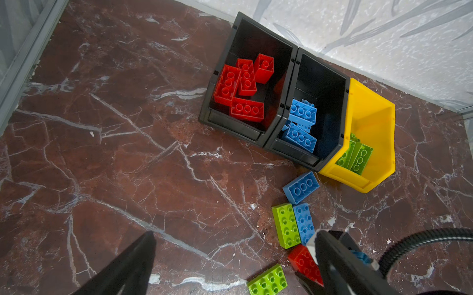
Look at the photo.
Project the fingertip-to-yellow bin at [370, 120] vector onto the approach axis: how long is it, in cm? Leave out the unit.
30.0
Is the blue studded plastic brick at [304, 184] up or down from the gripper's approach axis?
down
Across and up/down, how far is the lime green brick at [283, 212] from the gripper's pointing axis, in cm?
right: 8.4, down: 13.9
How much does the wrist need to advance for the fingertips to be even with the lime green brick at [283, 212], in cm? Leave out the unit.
14.8
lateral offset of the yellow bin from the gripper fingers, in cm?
right: 30.8
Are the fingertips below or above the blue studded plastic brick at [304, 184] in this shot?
Below.
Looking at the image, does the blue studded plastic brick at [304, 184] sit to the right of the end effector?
Yes.
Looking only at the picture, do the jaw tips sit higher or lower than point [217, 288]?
Higher.
